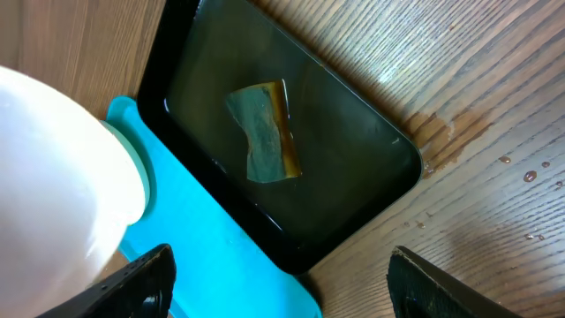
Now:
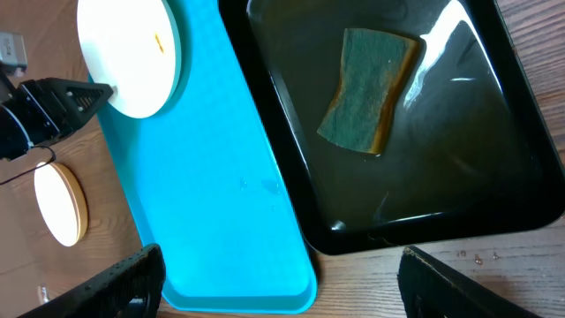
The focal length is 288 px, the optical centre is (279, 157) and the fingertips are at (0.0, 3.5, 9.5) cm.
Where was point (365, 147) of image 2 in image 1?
[282, 174]
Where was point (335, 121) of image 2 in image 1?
[253, 165]
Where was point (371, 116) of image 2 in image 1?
[275, 149]
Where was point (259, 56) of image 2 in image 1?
[189, 140]
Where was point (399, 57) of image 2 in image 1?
[268, 99]
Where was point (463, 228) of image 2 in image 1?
[382, 203]
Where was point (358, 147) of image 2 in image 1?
[277, 177]
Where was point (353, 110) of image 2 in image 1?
[259, 152]
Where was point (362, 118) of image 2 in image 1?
[269, 154]
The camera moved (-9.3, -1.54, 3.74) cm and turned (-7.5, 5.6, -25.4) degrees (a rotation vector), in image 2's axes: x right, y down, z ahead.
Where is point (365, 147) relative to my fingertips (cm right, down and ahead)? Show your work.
In image 1: (282, 174)
Lens distortion: small
Corrected for the turn = (282, 174) rotated by (7.5, -5.6, 25.4) degrees = (255, 131)
Parallax in x = 255 - 365 = -110 px
Pixels from centre = 255 - 279 = -24 px
Depth = (focal length × move right - pixels from centre × move ahead) / parallax = (288 × (-9.3) - (-24) × 3.74) / (-110) = (-2678.4 - (-89.76)) / (-110) = -2588.64 / (-110) = 23.5 cm
Right of the camera = (x - centre x) × depth / focal length = (365 - 279) × 23.5 / 288 = 7.0 cm
Down from the camera = (y - centre y) × depth / focal length = (147 - 157) × 23.5 / 288 = -0.8 cm
Offset = (right, down, depth) - fingertips = (7.0, -0.8, 23.5) - (0.0, 3.5, 9.5) = (7.0, -4.3, 14.0) cm
Would the fingertips close on that exact spot? no
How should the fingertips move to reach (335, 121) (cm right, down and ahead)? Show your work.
In image 1: (253, 165)
Lens distortion: small
Corrected for the turn = (253, 165) rotated by (7.5, -5.6, 25.4) degrees = (232, 110)
Parallax in x = 232 - 335 = -103 px
Pixels from centre = 232 - 279 = -47 px
Depth = (focal length × move right - pixels from centre × move ahead) / parallax = (288 × (-9.3) - (-47) × 3.74) / (-103) = (-2678.4 - (-175.78)) / (-103) = -2502.62 / (-103) = 24.3 cm
Right of the camera = (x - centre x) × depth / focal length = (335 - 279) × 24.3 / 288 = 4.7 cm
Down from the camera = (y - centre y) × depth / focal length = (121 - 157) × 24.3 / 288 = -3.0 cm
Offset = (right, down, depth) - fingertips = (4.7, -3.0, 24.3) - (0.0, 3.5, 9.5) = (4.7, -6.5, 14.8) cm
Would the fingertips close on that exact spot? no
